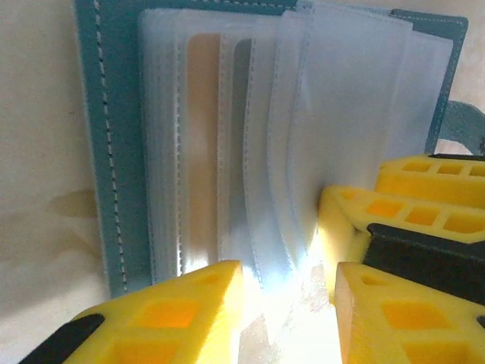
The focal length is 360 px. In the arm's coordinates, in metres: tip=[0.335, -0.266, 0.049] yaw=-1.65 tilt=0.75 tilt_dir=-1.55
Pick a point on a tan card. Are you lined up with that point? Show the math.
Tan card: pixel (201, 154)
Going straight down, the gripper lands at: (236, 237)
Offset right in the picture ~ -0.008 m
Offset up in the picture ~ 0.029 m
Picture right, in the arm's axes = (cos(yaw), sin(yaw)) = (cos(-1.65), sin(-1.65)) = (-0.079, -0.997)
Picture up, in the arm's axes = (-sin(yaw), cos(yaw)) = (0.997, -0.079)
Move = offset right * picture right + offset up * picture up = -0.008 * (-0.079, -0.997) + 0.029 * (0.997, -0.079) = (0.030, 0.006) m
New position = tip + move = (0.335, -0.266) + (0.030, 0.006) = (0.365, -0.260) m
Distance to move = sqrt(0.030**2 + 0.006**2) = 0.031 m
Lined up (within 0.02 m)? 0.031 >= 0.02, so no
